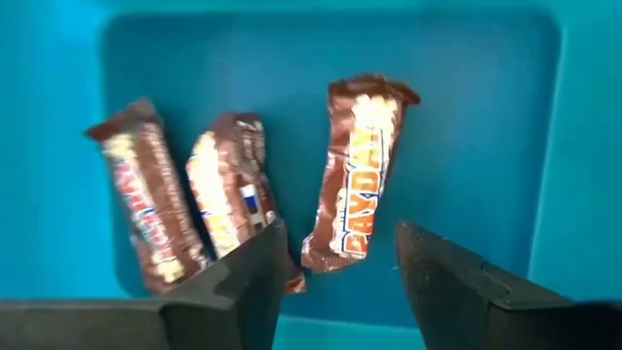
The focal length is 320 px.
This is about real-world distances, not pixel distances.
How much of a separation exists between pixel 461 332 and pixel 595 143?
0.137 m

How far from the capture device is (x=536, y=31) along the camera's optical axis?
142 mm

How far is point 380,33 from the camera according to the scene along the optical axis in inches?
5.94

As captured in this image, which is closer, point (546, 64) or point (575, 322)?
point (575, 322)

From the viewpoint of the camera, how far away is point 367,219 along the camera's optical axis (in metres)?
0.133

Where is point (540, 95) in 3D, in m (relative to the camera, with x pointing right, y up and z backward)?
(0.106, 0.038, -0.146)

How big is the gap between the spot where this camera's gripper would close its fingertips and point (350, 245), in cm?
2.9

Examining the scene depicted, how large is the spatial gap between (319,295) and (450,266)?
0.117 metres

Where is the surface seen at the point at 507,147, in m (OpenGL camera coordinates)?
(0.094, 0.015, -0.151)

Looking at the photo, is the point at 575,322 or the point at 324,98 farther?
the point at 324,98

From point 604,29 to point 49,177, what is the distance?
26.6cm

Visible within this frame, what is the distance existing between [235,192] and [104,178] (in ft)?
0.311

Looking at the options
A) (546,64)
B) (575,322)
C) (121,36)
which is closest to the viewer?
(575,322)

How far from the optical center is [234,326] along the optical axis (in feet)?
0.185

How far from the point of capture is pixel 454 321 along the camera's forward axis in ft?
0.229

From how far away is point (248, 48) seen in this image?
16.0 cm

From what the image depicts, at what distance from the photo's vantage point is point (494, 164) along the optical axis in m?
0.154

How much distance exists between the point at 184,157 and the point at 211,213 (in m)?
0.048

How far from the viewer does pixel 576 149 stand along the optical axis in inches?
5.81

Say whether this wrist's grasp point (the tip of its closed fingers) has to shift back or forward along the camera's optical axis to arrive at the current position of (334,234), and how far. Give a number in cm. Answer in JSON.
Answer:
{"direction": "forward", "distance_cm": 2.8}

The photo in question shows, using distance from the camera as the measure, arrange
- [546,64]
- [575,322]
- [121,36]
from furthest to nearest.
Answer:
[121,36]
[546,64]
[575,322]

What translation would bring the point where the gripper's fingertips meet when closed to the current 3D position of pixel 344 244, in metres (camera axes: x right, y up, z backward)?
(0.003, -0.010, -0.027)

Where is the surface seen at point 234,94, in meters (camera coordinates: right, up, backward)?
(-0.041, 0.044, -0.165)

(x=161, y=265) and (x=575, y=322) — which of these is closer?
(x=575, y=322)

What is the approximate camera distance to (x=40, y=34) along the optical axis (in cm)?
14.2

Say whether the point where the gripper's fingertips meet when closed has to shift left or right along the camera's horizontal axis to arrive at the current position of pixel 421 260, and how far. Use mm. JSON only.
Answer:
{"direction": "right", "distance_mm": 19}

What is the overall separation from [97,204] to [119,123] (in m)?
0.054
